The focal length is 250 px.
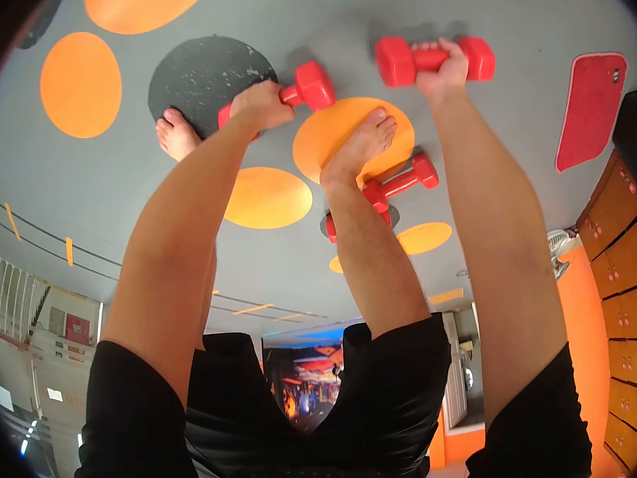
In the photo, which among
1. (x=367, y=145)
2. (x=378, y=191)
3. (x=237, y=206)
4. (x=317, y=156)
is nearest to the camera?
(x=367, y=145)

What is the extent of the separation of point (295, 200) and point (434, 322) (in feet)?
1.848

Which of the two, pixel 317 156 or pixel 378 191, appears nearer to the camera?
pixel 317 156

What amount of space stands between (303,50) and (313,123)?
16.9cm

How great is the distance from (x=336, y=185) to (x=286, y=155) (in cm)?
15.3

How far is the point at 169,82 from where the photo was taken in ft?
1.113

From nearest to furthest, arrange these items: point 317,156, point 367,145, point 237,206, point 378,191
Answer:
point 367,145 → point 317,156 → point 378,191 → point 237,206

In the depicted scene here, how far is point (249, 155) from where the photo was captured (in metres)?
0.571

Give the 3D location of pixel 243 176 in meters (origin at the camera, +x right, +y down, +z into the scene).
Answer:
(-0.226, -0.187, 0.695)

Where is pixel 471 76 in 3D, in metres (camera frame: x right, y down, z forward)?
(0.255, -0.279, 0.286)

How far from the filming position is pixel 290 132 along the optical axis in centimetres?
50.0

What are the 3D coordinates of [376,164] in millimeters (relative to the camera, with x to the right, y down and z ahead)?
(160, -208, 649)

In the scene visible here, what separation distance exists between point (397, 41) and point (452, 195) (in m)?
0.254

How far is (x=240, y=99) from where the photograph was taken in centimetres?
34.4

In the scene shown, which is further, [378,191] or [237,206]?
[237,206]

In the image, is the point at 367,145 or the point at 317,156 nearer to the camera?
the point at 367,145

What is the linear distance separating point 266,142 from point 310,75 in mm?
242

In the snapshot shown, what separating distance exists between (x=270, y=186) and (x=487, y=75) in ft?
2.099

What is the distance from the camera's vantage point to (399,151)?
60.5 cm

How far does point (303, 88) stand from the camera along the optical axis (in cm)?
32.5

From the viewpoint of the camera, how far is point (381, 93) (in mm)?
421

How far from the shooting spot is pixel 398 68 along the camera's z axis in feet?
0.924

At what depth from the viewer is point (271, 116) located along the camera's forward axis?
339 mm
